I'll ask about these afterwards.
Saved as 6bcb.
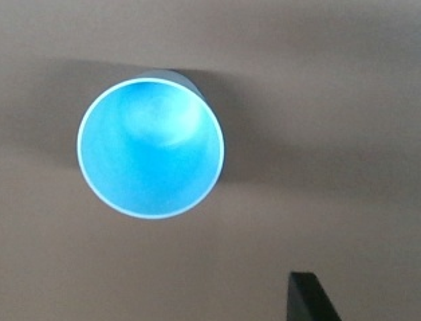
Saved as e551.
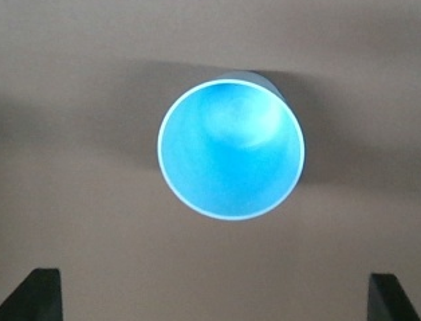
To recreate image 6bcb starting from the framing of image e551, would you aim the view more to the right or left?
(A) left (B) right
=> (B) right
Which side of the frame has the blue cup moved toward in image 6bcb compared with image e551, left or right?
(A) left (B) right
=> (A) left
